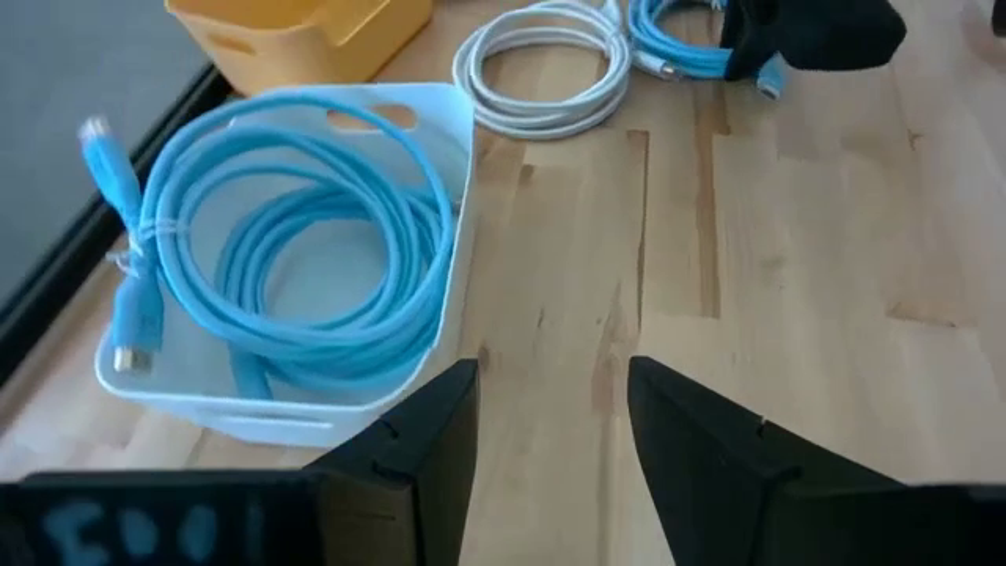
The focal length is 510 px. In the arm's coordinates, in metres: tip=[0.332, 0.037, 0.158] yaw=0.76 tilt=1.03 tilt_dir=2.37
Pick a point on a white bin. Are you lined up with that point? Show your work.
White bin: pixel (330, 264)
Spot straight below the gripper: (554, 544)
Gap right in the picture ≈ -0.134 m
Gap up in the picture ≈ 0.164 m
Picture right, in the arm's axes = (cos(yaw), sin(yaw)) = (cos(0.76), sin(0.76)) = (0.725, 0.689)
Picture up, in the arm's axes = (-sin(yaw), cos(yaw)) = (-0.689, 0.725)
Move = gap right × picture right + gap up × picture up = -0.134 × (0.725, 0.689) + 0.164 × (-0.689, 0.725) = (-0.210, 0.027) m
Target = tip + move = (0.332, 0.037) + (-0.210, 0.027) = (0.122, 0.064) m
Distance to move = √((-0.210)² + 0.027²) = 0.212 m
Lined up (within 0.02 m)? 0.212 ≥ 0.02, so no
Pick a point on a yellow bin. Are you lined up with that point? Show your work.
Yellow bin: pixel (277, 41)
Spot straight below the gripper: (554, 544)
Gap right in the picture ≈ -0.177 m
Gap up in the picture ≈ 0.305 m
Picture right, in the arm's axes = (cos(yaw), sin(yaw)) = (cos(0.76), sin(0.76)) = (0.725, 0.689)
Picture up, in the arm's axes = (-sin(yaw), cos(yaw)) = (-0.689, 0.725)
Move = gap right × picture right + gap up × picture up = -0.177 × (0.725, 0.689) + 0.305 × (-0.689, 0.725) = (-0.338, 0.099) m
Target = tip + move = (0.332, 0.037) + (-0.338, 0.099) = (-0.006, 0.136) m
Distance to move = √((-0.338)² + 0.099²) = 0.352 m
Lined up (within 0.02 m)? 0.352 ≥ 0.02, so no
